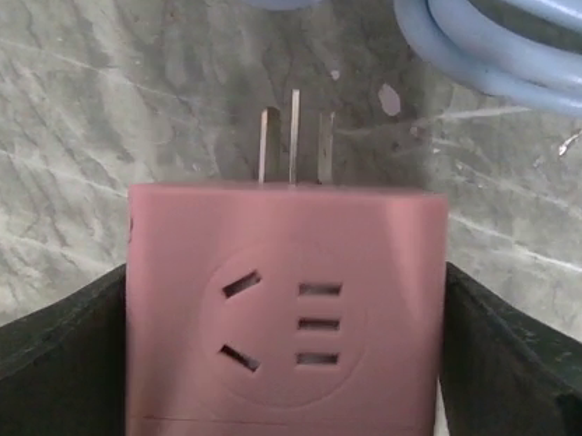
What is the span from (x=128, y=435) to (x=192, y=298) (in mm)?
29

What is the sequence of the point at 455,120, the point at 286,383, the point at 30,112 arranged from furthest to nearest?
the point at 30,112, the point at 455,120, the point at 286,383

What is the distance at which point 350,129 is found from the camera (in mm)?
160

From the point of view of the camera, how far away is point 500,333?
0.315 feet

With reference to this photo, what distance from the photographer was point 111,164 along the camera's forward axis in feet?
0.59

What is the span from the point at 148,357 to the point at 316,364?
30 millimetres

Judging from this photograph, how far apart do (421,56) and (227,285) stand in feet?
0.23

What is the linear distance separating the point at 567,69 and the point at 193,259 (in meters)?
0.08

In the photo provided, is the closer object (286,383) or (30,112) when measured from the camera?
(286,383)

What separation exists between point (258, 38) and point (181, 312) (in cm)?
7.7

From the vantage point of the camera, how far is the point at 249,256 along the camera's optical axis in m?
0.11

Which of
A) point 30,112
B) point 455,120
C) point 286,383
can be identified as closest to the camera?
point 286,383

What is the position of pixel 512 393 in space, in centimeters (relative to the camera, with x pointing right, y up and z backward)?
(3.2, -2.5, -8.7)

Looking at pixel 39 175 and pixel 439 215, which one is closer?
pixel 439 215

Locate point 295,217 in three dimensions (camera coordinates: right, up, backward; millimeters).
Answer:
(1, 0, -108)

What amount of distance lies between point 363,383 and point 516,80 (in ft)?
0.23

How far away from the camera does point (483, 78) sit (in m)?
0.13

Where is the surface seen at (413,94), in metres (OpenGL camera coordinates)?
(0.032, 0.032, -0.153)

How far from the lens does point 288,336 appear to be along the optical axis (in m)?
0.11

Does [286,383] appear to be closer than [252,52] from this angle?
Yes

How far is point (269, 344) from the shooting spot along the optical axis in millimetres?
109

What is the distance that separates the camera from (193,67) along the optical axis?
0.527 feet

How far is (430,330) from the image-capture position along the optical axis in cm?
10.9
